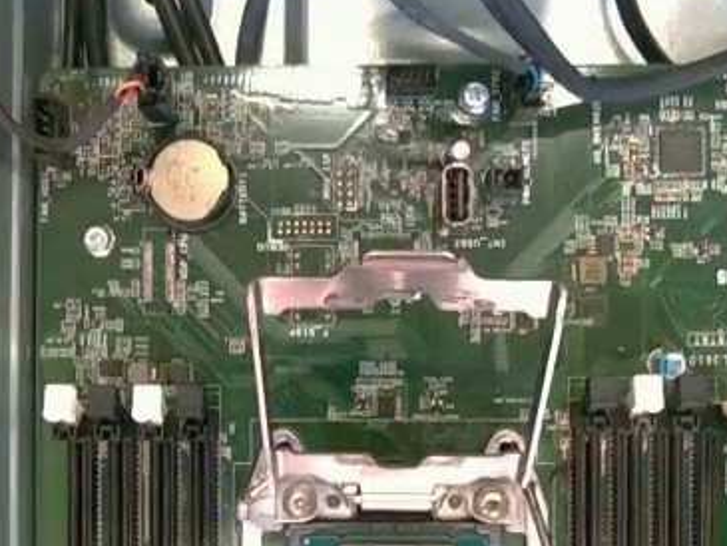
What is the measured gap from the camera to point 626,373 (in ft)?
0.639

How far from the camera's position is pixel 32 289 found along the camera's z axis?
19.8 cm

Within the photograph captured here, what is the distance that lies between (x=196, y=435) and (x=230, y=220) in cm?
5.4

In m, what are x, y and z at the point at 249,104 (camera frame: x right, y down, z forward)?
(-0.029, -0.042, 0.203)

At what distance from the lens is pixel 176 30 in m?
0.215

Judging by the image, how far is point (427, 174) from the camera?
20.1cm

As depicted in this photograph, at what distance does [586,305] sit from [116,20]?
147 mm

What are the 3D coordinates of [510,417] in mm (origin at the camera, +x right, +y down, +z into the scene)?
(37, 36, 194)

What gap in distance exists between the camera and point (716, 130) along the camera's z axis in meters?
0.201

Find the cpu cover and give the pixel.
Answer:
(403, 281)

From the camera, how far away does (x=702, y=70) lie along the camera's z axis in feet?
0.636

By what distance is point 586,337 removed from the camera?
19.6cm

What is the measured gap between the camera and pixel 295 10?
8.66 inches

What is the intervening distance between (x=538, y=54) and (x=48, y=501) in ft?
0.510
